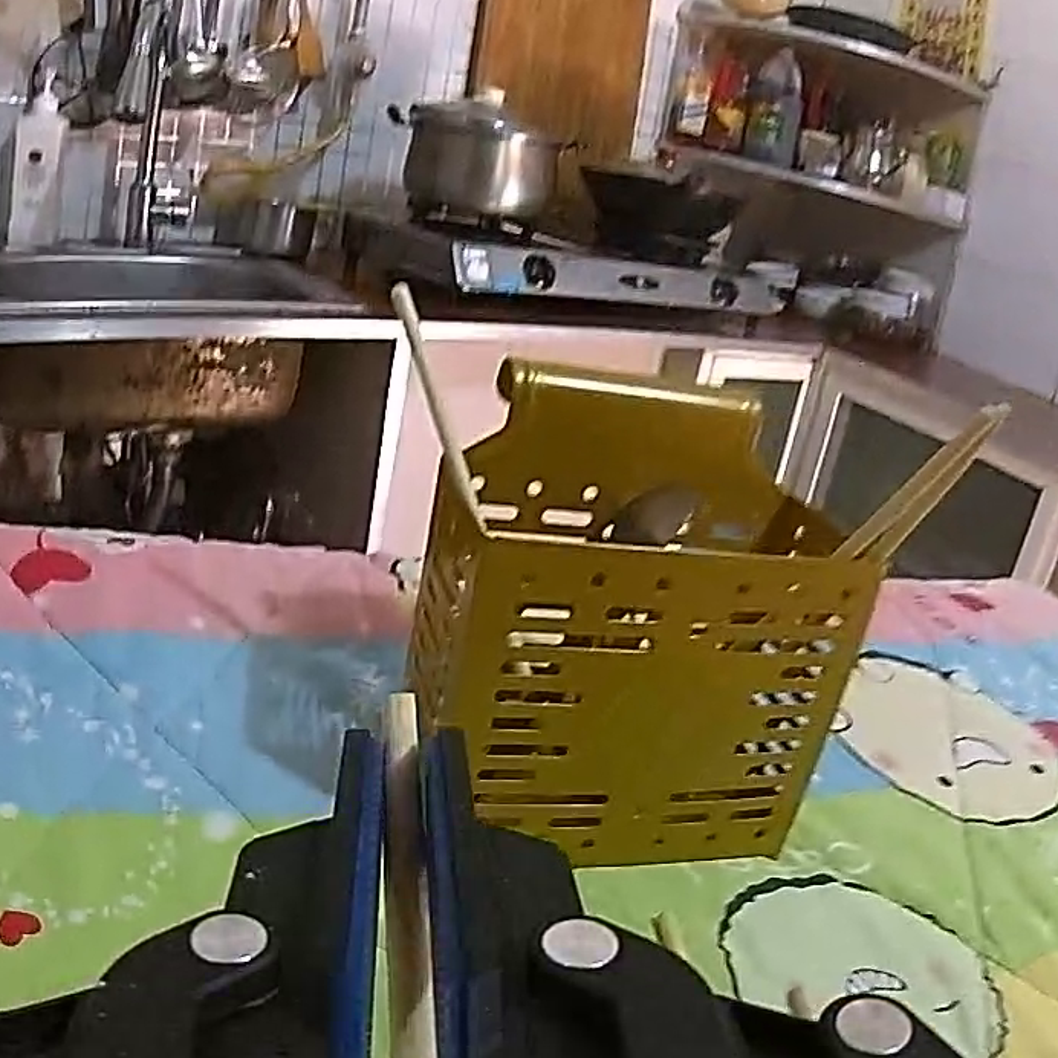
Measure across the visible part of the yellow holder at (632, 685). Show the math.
Real size ≈ 18.2 cm
Opposite edges: (601, 864), (687, 387)
Size in pixels = √((687 - 601)² + (864 - 387)²) = 485 px
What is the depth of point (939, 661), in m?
0.489
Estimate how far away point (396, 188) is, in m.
1.594
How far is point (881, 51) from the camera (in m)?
1.644
